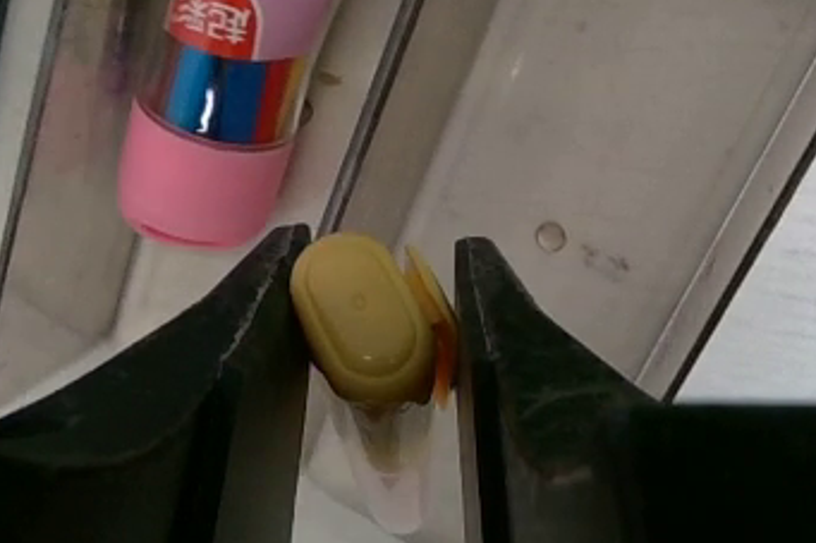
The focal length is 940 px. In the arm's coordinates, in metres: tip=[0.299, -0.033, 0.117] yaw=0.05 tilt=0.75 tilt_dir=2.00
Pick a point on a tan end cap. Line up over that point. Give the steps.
Tan end cap: at (355, 316)
Where the gripper would land: (533, 142)
Offset right in the picture ≈ 0.006 m, after correcting for the viewing angle (in raw pixels, the point is left of the landing spot)
Offset up in the picture ≈ 0.001 m
Picture right, in the arm's axes = (cos(yaw), sin(yaw)) = (cos(0.05), sin(0.05)) = (0.999, 0.050)
Picture up, in the arm's axes = (-sin(yaw), cos(yaw)) = (-0.050, 0.999)
Move = offset right × picture right + offset up × picture up = 0.006 × (0.999, 0.050) + 0.001 × (-0.050, 0.999) = (0.006, 0.001) m
Goal = tip + move = (0.299, -0.033) + (0.006, 0.001) = (0.305, -0.032) m
Distance to move = √(0.006² + 0.001²) = 0.006 m
Lined up before the move (within 0.02 m)? 0.006 < 0.02, so yes
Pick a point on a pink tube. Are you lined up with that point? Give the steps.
Pink tube: at (247, 22)
Where the gripper would land: (533, 142)
Offset right in the picture ≈ -0.059 m
Offset up in the picture ≈ 0.032 m
Picture right, in the arm's axes = (cos(yaw), sin(yaw)) = (cos(0.05), sin(0.05)) = (0.999, 0.050)
Picture up, in the arm's axes = (-sin(yaw), cos(yaw)) = (-0.050, 0.999)
Move = offset right × picture right + offset up × picture up = -0.059 × (0.999, 0.050) + 0.032 × (-0.050, 0.999) = (-0.061, 0.029) m
Goal = tip + move = (0.299, -0.033) + (-0.061, 0.029) = (0.238, -0.004) m
Distance to move = √((-0.061)² + 0.029²) = 0.068 m
Lined up (within 0.02 m)? 0.068 ≥ 0.02, so no
